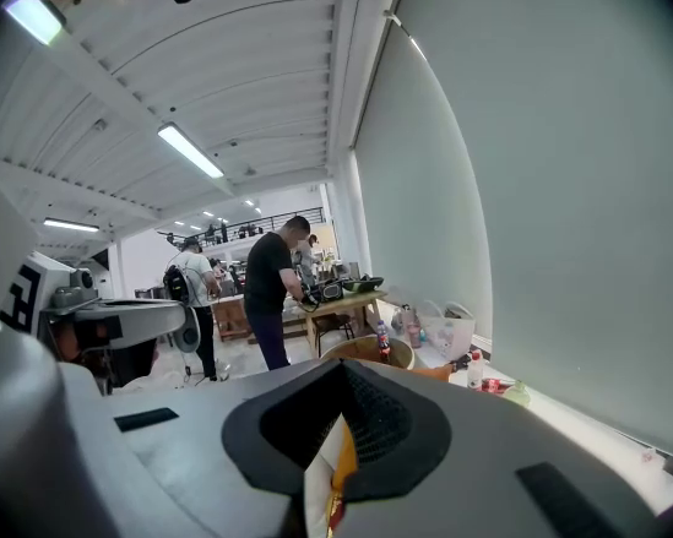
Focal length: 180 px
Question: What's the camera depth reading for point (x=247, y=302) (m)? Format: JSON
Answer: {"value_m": 1.29}

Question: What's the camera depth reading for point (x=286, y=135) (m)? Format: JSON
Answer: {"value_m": 2.22}

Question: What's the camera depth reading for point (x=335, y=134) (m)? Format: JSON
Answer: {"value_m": 2.12}

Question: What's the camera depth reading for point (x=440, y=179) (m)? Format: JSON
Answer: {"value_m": 0.87}

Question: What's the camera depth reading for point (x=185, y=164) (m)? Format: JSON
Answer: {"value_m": 2.16}

